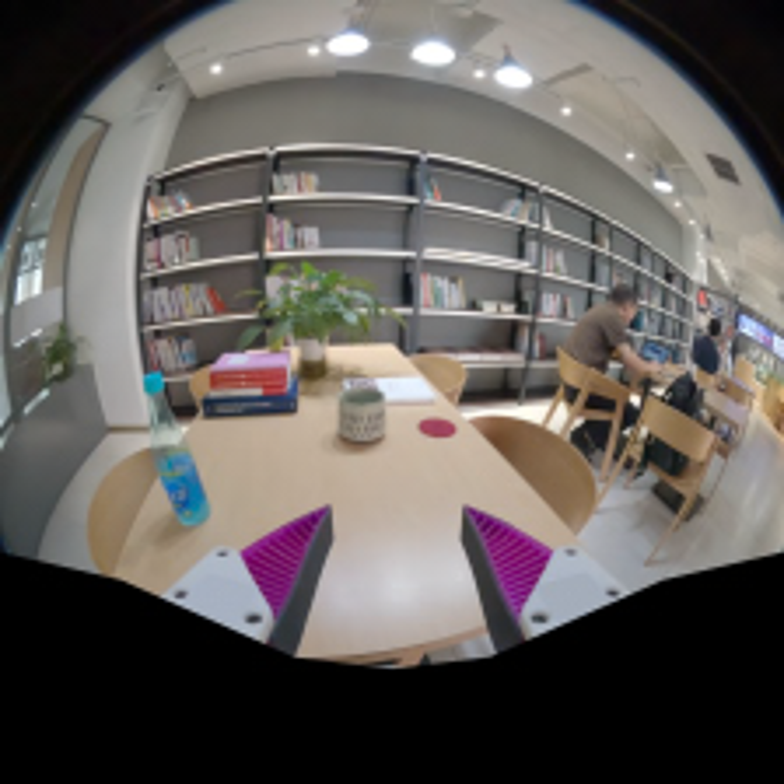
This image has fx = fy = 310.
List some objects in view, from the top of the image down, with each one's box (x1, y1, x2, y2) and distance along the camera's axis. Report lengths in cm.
metal bookshelf: [136, 144, 696, 399], 243.5 cm
wooden chair: [542, 346, 630, 480], 142.1 cm
wooden chair: [410, 354, 469, 406], 126.7 cm
wooden chair: [189, 368, 210, 410], 96.2 cm
blue plastic bottle: [144, 371, 210, 525], 31.6 cm
open white notebook: [343, 378, 434, 402], 85.0 cm
patterned ceramic cup: [340, 388, 385, 441], 59.0 cm
wooden chair: [472, 416, 598, 532], 64.6 cm
red round coaster: [420, 420, 455, 438], 68.0 cm

